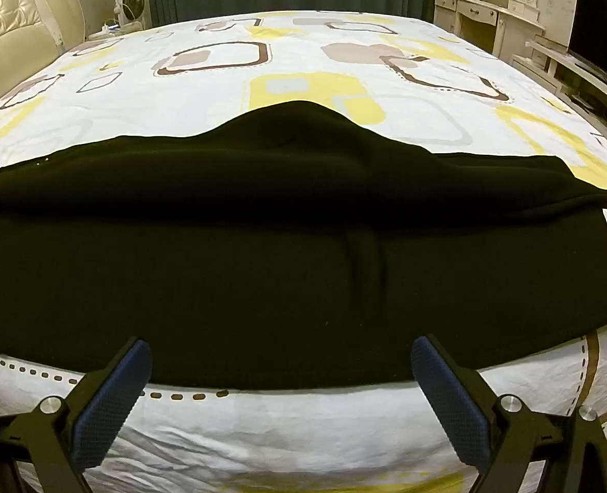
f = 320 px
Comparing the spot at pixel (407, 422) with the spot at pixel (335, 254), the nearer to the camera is the spot at pixel (407, 422).
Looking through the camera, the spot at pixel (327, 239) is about 8.5 inches away.
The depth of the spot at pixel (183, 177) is 8.6 inches.
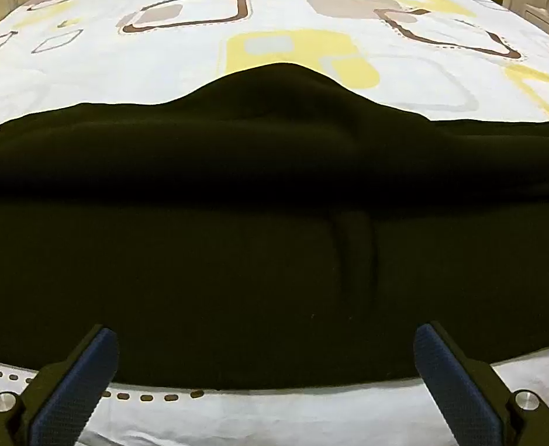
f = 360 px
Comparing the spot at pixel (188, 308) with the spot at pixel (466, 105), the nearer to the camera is the spot at pixel (188, 308).
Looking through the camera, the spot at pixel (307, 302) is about 7.1 inches away.
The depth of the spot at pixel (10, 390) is 5.8 inches.
